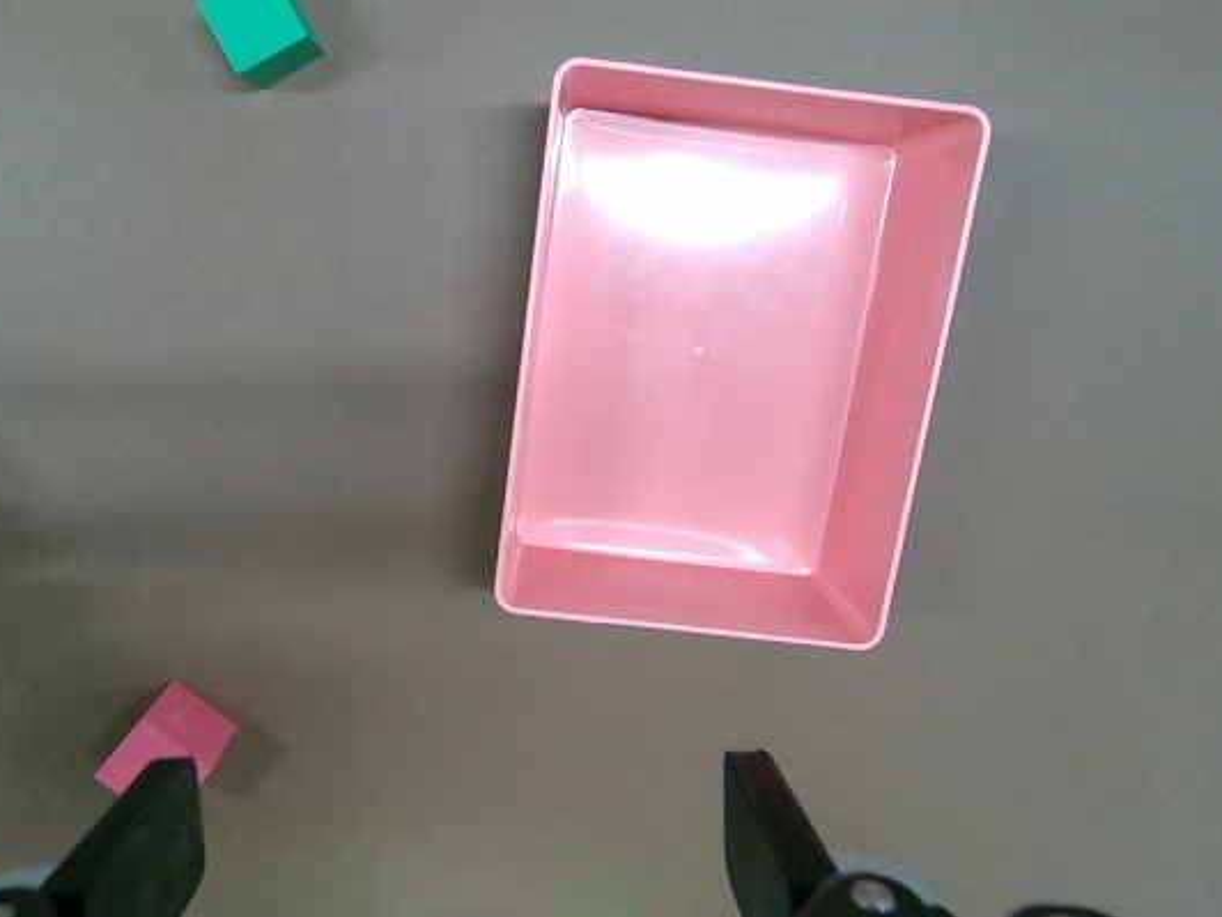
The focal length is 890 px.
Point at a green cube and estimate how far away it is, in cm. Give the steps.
Pixel: (258, 19)
Endpoints: (221, 48), (297, 4)
Size in the image = √((297 - 221)² + (48 - 4)²) = 88 px
Physical size ≈ 5.3 cm
Distance = focal length × physical size / size in the image = 890 × 5.3 / 88 = 53.6 cm
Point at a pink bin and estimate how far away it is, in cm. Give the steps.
Pixel: (929, 371)
Endpoints: (705, 633), (773, 85)
Size in the image = √((773 - 705)² + (633 - 85)²) = 552 px
Physical size ≈ 33.2 cm
Distance = focal length × physical size / size in the image = 890 × 33.2 / 552 = 53.5 cm
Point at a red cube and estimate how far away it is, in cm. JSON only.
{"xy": [166, 736], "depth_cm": 62.6}
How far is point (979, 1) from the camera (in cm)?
56.0
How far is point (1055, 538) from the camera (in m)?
0.642
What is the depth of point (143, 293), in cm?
61.1
